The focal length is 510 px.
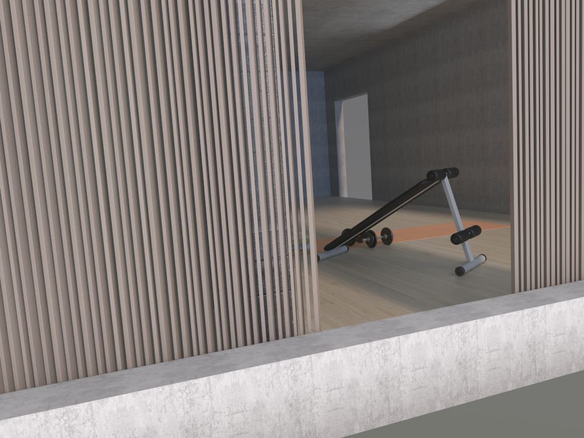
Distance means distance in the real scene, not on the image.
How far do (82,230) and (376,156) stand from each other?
831 cm

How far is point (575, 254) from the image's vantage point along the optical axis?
7.60 feet

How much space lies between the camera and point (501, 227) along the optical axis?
217 inches

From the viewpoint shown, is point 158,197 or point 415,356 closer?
point 158,197

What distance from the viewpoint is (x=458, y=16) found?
23.0ft

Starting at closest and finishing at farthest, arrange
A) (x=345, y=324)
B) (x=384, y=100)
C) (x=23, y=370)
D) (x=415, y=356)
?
1. (x=23, y=370)
2. (x=415, y=356)
3. (x=345, y=324)
4. (x=384, y=100)

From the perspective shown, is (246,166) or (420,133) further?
(420,133)

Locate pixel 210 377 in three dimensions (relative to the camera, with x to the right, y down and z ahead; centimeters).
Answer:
(-25, 48, 153)

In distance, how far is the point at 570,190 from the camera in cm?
228

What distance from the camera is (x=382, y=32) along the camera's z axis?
7935mm

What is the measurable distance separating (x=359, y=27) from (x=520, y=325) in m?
6.48

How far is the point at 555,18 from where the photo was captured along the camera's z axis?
216cm

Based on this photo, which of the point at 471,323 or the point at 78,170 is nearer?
the point at 78,170

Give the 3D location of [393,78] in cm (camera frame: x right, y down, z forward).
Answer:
(174, -241, 866)

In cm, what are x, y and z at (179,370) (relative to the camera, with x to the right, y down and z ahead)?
(-35, 47, 158)

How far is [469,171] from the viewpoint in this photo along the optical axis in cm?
714

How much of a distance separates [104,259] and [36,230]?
8.5 inches

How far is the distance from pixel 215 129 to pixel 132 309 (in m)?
0.65

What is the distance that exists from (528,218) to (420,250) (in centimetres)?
238

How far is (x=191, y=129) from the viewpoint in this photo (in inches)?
64.8

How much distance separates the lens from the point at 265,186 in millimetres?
1786

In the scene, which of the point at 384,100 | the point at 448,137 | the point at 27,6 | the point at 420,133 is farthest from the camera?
the point at 384,100

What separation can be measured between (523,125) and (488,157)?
193 inches
